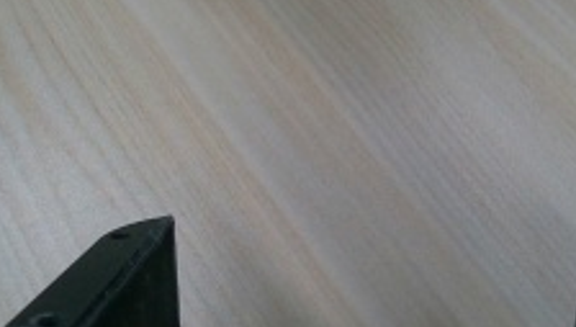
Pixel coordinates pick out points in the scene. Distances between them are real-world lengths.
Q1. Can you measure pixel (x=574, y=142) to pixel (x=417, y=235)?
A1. 5.0 cm

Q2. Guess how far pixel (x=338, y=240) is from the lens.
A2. 13.8 cm

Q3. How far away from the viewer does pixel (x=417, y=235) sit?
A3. 13.8 cm

